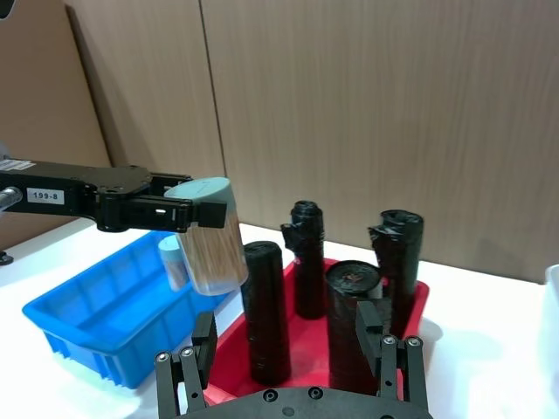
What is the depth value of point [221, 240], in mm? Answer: 253 millimeters.
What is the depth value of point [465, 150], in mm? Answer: 483 millimeters.
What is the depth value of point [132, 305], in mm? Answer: 529 millimeters.
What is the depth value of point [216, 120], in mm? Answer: 692 millimeters.
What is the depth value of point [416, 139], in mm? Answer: 511 millimeters.
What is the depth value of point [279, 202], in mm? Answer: 692 millimeters.
